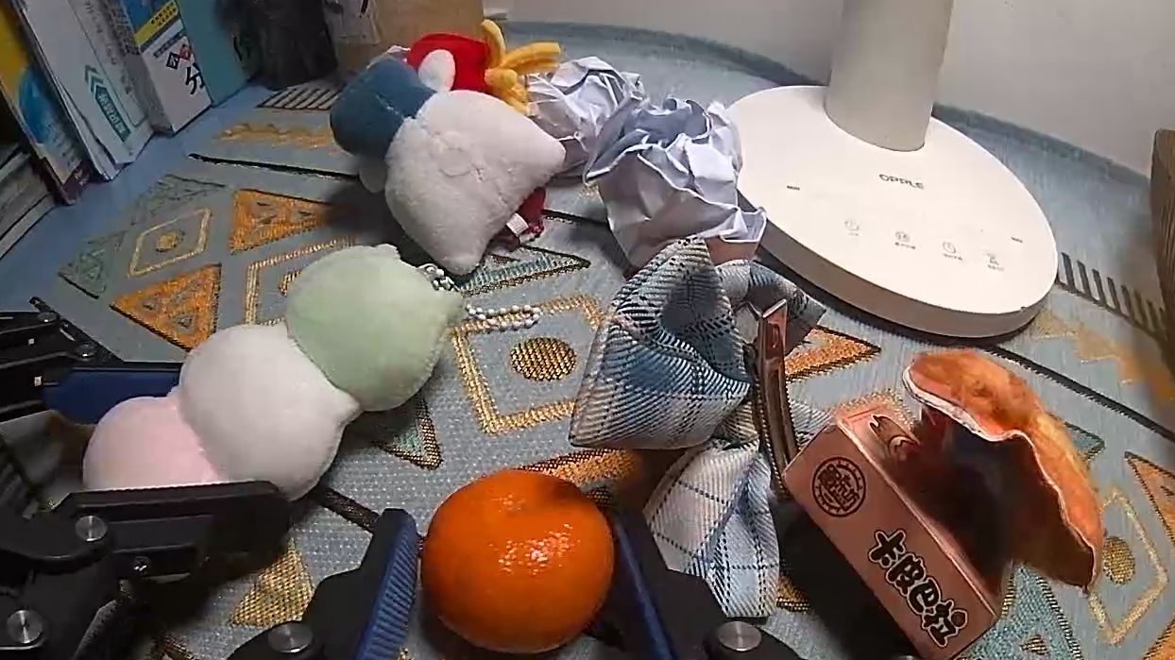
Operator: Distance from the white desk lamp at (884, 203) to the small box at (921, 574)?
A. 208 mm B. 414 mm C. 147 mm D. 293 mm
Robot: C.
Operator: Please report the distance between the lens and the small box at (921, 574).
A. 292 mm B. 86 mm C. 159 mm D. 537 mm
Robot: B.
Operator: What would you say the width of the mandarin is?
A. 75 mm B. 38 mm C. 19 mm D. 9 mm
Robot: B.
